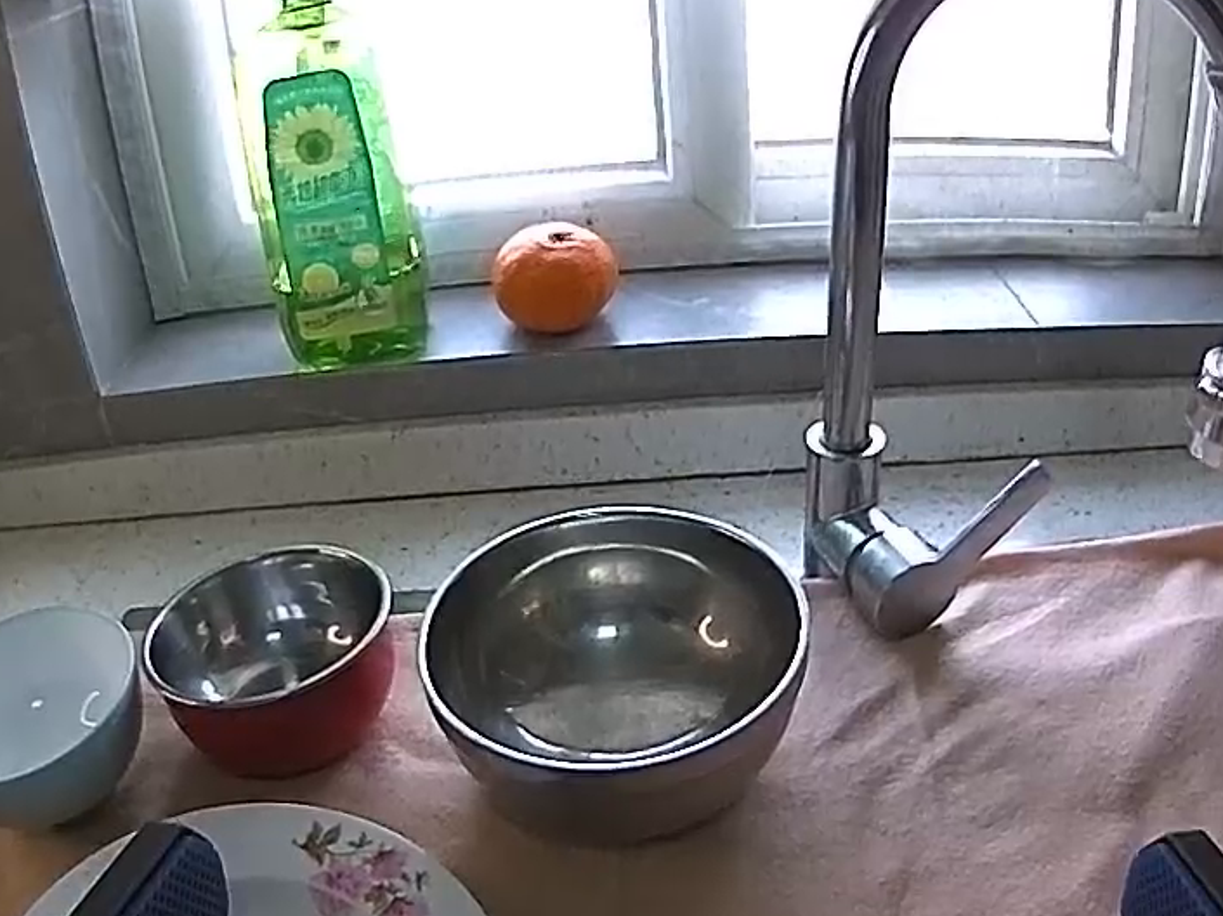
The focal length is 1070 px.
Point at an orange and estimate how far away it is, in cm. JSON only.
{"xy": [554, 276], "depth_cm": 60.8}
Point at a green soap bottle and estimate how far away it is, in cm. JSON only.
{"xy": [340, 245], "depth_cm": 56.7}
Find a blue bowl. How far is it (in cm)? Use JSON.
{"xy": [33, 715], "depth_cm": 40.9}
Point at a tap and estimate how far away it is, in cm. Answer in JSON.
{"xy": [901, 582], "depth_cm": 46.1}
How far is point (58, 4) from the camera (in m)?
0.520
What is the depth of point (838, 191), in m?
0.418
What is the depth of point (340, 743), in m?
0.417
